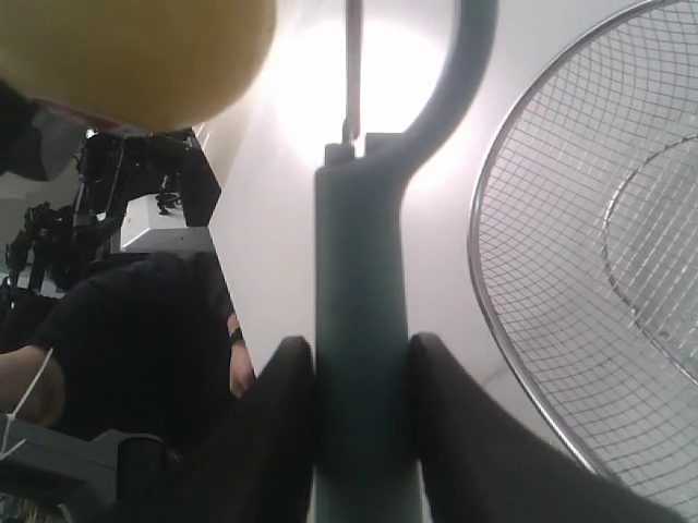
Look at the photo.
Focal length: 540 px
The nearer to the camera, of the surface at (293, 235) and the surface at (121, 227), is the surface at (293, 235).
The segment joining the surface at (293, 235) and the surface at (605, 448) has a length of 47.3 cm.
In the real scene, the surface at (196, 236) and the surface at (121, 227) are separated by 26.5 cm, point to point.
The camera sees the surface at (274, 161) at a depth of 84.0 cm.
Measured from the camera, the surface at (626, 174) is 31.8 cm away.
The camera is separated from the surface at (491, 130) by 43.0 cm.
